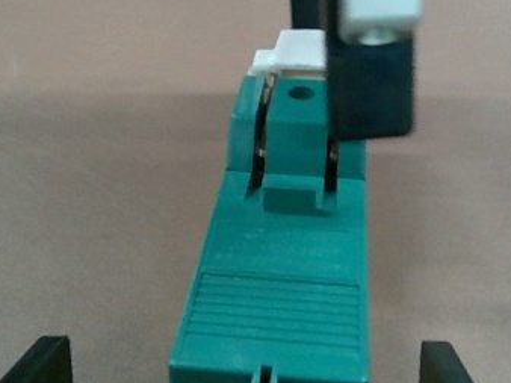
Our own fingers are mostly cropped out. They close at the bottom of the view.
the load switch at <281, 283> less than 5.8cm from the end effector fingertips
Yes
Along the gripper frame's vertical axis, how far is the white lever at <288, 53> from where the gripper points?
Up: 9.3cm
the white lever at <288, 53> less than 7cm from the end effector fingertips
No
